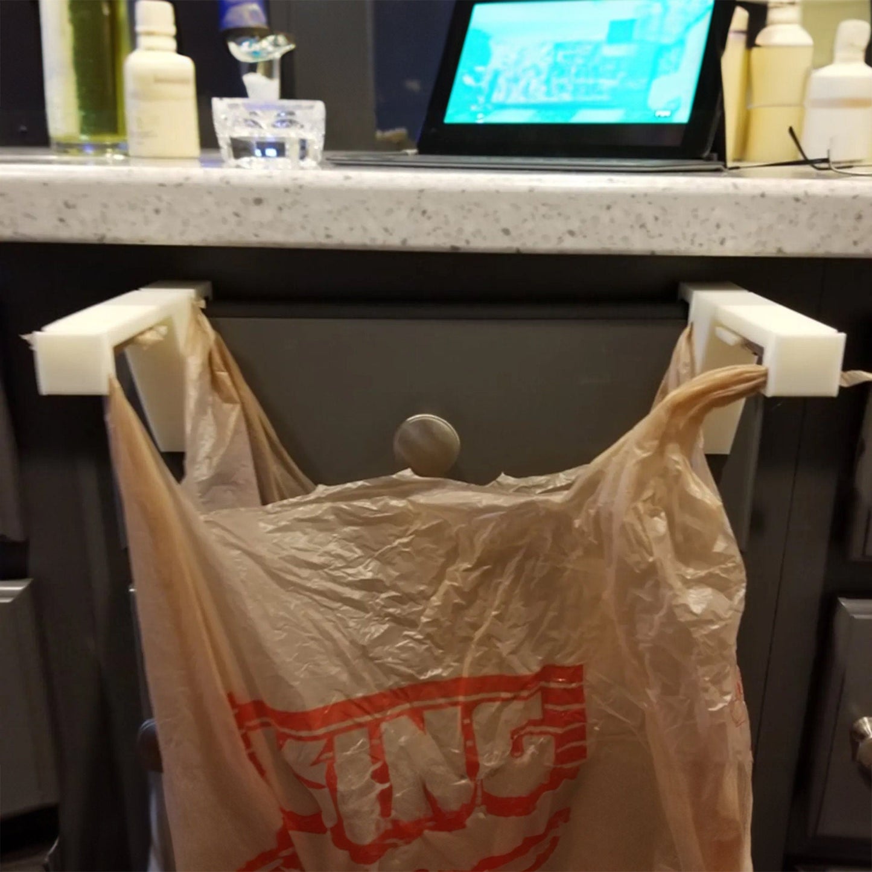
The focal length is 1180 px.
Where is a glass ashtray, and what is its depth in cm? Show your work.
Position in the image: (270, 133)
Edge pixels: (215, 127), (323, 138)
Apparent span = √((323 − 215)² + (138 − 127)²) = 109 px
Real span ≈ 10.0 cm
Depth = focal length × real span ÷ apparent span = 1180 × 10.0 ÷ 109 = 108.3 cm
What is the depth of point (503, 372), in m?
0.90
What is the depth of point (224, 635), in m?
0.85
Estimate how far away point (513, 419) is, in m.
0.91
